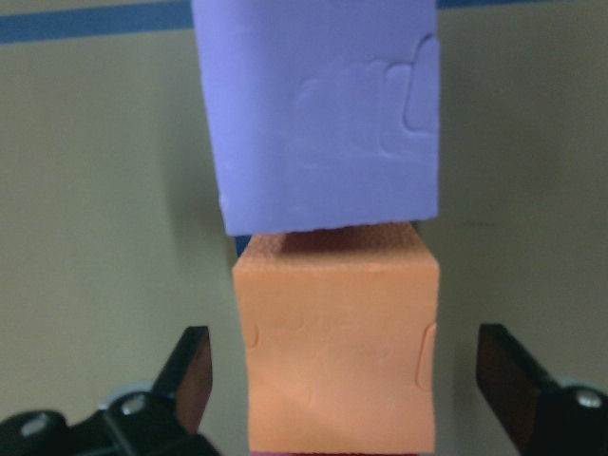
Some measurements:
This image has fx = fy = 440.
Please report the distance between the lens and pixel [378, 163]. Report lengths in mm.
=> It's 121 mm away.
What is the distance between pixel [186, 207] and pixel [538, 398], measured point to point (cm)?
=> Around 16.0 cm, point to point.
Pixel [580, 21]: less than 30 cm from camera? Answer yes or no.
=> Yes.
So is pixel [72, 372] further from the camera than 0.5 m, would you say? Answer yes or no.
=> No.
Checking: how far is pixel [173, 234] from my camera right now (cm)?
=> Pixel [173, 234] sits about 21.2 cm away.
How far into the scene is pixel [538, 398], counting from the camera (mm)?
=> I'd estimate 107 mm.
